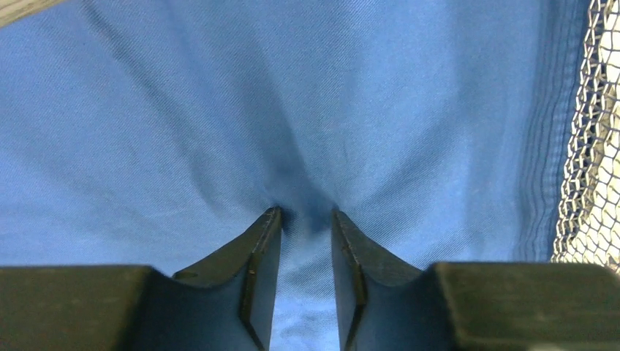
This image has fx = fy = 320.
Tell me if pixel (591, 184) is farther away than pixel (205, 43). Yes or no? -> Yes.
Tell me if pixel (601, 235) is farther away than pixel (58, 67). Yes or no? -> Yes.
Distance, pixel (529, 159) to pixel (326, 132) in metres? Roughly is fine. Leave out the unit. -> 0.09
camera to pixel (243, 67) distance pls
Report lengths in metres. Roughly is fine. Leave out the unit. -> 0.11
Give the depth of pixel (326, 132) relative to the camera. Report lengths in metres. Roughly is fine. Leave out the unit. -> 0.13
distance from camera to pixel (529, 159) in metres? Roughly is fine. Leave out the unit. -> 0.13
